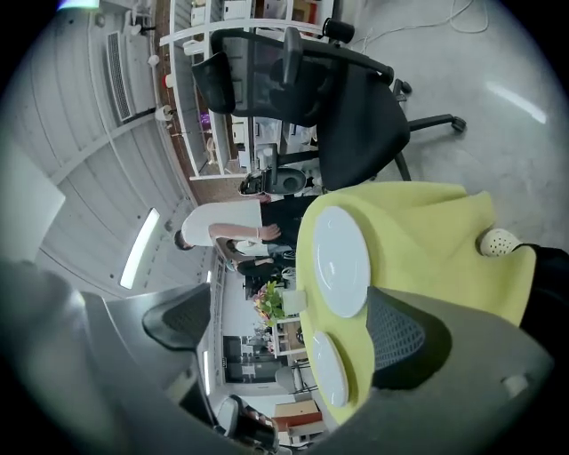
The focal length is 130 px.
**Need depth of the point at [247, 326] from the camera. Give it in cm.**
Roughly 402.5 cm.

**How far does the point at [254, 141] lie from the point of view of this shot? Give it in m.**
Roughly 1.466 m.

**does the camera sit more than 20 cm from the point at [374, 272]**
Nope.

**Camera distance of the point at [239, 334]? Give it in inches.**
Roughly 150.5 in.

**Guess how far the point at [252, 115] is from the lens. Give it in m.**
Roughly 0.625 m.

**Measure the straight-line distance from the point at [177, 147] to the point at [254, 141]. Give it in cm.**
Roughly 173.5 cm.

